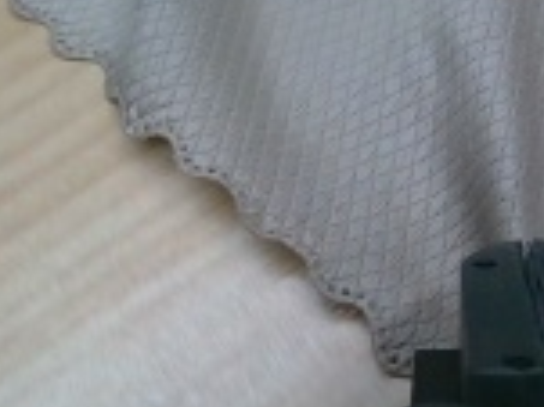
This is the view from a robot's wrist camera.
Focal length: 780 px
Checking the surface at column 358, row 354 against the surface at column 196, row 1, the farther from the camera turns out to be the surface at column 196, row 1.
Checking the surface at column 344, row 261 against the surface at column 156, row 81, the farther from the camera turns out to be the surface at column 156, row 81.
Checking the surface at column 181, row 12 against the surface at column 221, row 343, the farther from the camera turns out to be the surface at column 181, row 12.
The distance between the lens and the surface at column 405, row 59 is thirteen centimetres.
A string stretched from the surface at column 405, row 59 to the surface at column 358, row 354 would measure five centimetres.
